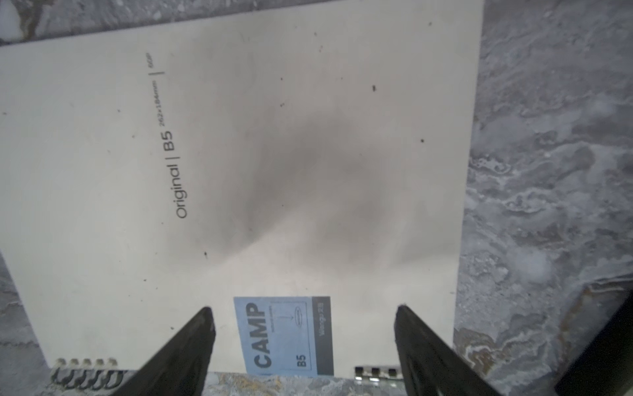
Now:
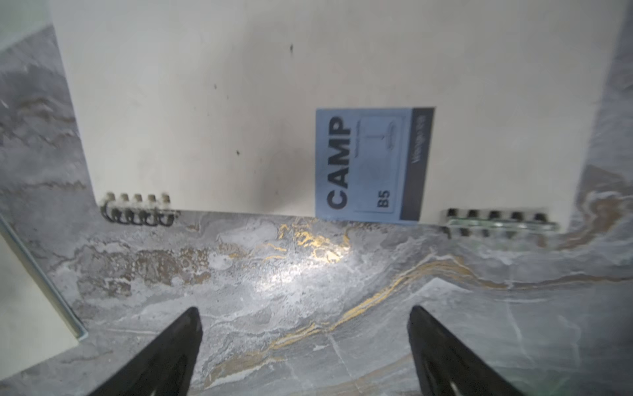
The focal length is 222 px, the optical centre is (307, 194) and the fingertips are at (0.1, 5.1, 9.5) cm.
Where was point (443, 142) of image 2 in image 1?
[342, 320]
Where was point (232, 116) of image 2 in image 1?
[161, 301]
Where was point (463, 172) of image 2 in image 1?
[361, 340]
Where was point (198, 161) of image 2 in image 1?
[138, 333]
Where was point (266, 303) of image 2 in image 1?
out of view
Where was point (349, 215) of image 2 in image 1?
[275, 372]
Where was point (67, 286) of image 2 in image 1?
out of view
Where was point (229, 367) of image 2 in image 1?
out of view
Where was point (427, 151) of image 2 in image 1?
[330, 327]
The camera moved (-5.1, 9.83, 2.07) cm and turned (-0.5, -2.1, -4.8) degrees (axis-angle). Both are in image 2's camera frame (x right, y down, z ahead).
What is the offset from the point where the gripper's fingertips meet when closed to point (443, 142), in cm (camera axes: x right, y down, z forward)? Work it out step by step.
Same point in image 1: (342, 320)
Lens distortion: small
Corrected for the turn = (342, 320) rotated by (0.5, 2.1, 4.8) degrees = (340, 321)
Shift in y = 321 − 142 = 179 px
Pixels from centre = 321 − 194 = 127 px
Depth = (focal length × move down − pixels from centre × move ahead) ÷ shift = (222 × 9.83 − 127 × 2.07) ÷ 179 = (2182.26 − 262.89) ÷ 179 = 1919.37 ÷ 179 = 10.7 cm
Right of the camera ≈ 6.6 cm
Down from the camera ≈ -2.3 cm
Offset = (right, down, depth) − fingertips = (6.6, -2.3, 10.7) − (0.1, 5.1, 9.5) = (6.5, -7.4, 1.2) cm
Between the fingers? no
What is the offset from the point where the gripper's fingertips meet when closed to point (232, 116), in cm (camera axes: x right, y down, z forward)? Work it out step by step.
Same point in image 1: (161, 301)
Lens distortion: small
Corrected for the turn = (161, 301) rotated by (0.5, 2.1, 4.8) degrees = (165, 284)
Shift in y = 284 − 116 = 168 px
Pixels from centre = 284 − 194 = 90 px
Depth = (focal length × move down − pixels from centre × move ahead) ÷ shift = (222 × 9.83 − 90 × 2.07) ÷ 168 = (2182.26 − 186.3) ÷ 168 = 1995.96 ÷ 168 = 11.9 cm
Right of the camera ≈ -4.0 cm
Down from the camera ≈ -3.8 cm
Offset = (right, down, depth) − fingertips = (-4.0, -3.8, 11.9) − (0.1, 5.1, 9.5) = (-4.1, -8.9, 2.4) cm
Between the fingers? no
